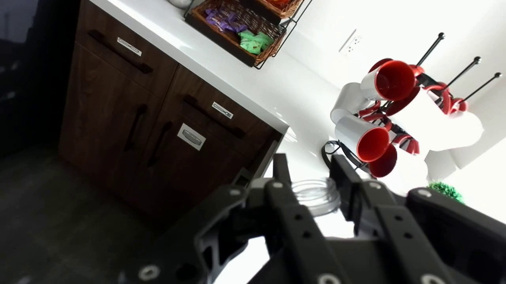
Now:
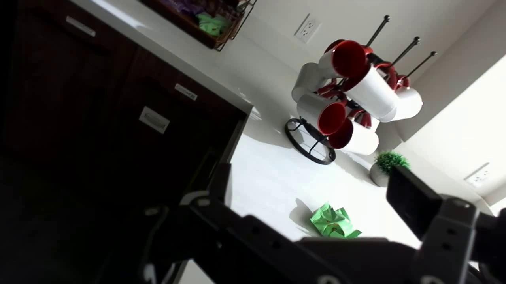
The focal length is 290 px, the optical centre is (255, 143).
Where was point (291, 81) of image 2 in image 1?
[330, 101]
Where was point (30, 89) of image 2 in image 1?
[83, 103]
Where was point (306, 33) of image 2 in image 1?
[351, 49]
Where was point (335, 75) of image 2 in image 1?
[379, 98]
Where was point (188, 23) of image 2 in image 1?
[229, 42]
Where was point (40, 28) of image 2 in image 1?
[94, 48]
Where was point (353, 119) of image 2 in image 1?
[398, 145]
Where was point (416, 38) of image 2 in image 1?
[477, 58]
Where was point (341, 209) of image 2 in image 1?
hidden
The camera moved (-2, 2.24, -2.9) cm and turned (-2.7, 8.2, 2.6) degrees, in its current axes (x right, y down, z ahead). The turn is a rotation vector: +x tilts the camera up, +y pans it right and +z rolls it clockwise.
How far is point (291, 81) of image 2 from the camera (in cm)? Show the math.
In image 1: (330, 101)
Lens distortion: small
With the camera's turn undone = (330, 101) rotated by (2.7, -8.2, -2.6) degrees = (285, 86)
Parallax in x = 285 − 291 = -6 px, too small to triangulate
Depth ≈ 130.7 cm
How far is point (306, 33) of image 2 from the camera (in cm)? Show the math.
In image 1: (351, 49)
Lens distortion: small
With the camera's turn undone = (351, 49) rotated by (2.7, -8.2, -2.6) degrees = (303, 34)
Parallax in x = 303 − 306 = -3 px, too small to triangulate
Depth ≈ 136.8 cm
